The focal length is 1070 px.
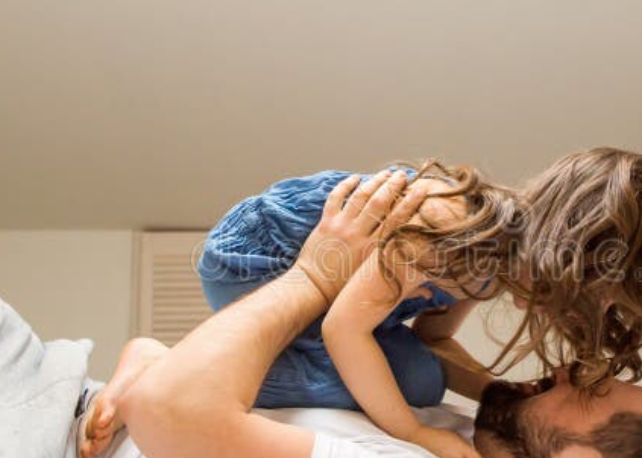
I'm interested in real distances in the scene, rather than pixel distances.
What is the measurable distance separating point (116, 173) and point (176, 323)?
0.55 m

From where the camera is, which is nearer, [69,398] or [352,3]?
[69,398]

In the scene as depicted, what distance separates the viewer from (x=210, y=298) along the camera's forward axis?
1.57 metres

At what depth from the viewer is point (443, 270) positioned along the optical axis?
4.40 ft

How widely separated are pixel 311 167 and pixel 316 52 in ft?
1.68

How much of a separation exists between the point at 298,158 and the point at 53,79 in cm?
79

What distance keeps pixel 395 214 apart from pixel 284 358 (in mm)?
261

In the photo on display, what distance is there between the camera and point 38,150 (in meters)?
3.48

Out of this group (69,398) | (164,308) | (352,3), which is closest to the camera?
(69,398)

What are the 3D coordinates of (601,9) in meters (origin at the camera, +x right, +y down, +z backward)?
(0.80, -0.63, -3.01)

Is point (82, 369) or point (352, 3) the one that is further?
point (352, 3)

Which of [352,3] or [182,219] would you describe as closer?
[352,3]

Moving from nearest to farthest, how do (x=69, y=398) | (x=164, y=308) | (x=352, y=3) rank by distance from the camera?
(x=69, y=398) < (x=352, y=3) < (x=164, y=308)

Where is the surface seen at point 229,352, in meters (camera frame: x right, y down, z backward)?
(-0.10, 0.14, -1.23)

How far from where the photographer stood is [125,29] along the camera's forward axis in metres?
3.11

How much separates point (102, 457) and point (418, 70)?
2071 mm

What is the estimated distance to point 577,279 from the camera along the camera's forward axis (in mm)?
1253

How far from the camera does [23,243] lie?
379 cm

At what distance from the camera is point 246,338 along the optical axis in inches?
49.8

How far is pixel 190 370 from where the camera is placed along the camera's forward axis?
119 centimetres

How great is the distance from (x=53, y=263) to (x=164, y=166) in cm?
56

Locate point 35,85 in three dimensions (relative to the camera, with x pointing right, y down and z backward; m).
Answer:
(-0.84, -0.42, -3.27)

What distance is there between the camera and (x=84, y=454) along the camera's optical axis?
54.0 inches
